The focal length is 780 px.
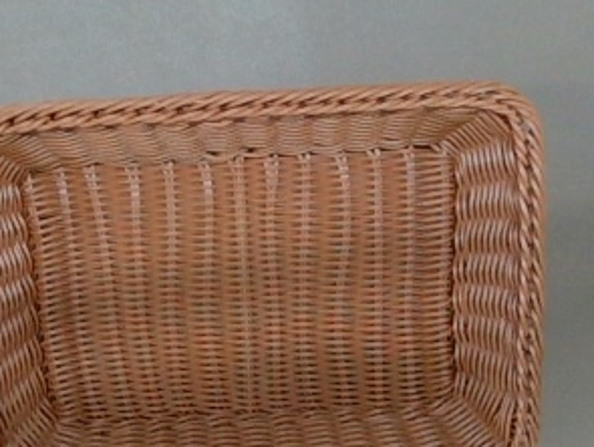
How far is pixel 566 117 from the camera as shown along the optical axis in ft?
1.70

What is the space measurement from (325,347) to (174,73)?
7.92 inches

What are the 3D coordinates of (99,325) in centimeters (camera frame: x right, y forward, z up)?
(-12.9, 49.6, -6.6)

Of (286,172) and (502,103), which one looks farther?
(286,172)

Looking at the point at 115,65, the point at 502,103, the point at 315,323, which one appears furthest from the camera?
the point at 315,323

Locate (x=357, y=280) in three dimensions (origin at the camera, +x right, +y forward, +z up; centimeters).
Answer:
(3.8, 51.4, -3.8)

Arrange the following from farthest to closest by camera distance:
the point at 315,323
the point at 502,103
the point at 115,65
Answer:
the point at 315,323 > the point at 115,65 > the point at 502,103

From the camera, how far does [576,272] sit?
1.746ft

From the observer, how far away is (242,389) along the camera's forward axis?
516mm

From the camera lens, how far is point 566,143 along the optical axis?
520 mm

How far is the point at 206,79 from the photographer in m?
0.49

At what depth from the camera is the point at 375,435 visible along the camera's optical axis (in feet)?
1.65

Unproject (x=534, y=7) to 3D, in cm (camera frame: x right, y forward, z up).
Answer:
(14.4, 50.7, 13.2)

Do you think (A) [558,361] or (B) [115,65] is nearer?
(B) [115,65]

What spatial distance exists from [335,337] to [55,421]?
194 mm

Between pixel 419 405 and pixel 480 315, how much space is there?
0.250 feet

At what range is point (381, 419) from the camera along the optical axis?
51.5cm

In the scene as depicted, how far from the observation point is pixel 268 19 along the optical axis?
489 millimetres

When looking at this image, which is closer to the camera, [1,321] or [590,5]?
[1,321]

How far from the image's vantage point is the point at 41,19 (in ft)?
1.55

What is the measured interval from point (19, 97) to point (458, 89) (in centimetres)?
26.3

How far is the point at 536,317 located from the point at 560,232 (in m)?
0.09

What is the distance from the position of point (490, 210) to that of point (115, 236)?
231 millimetres
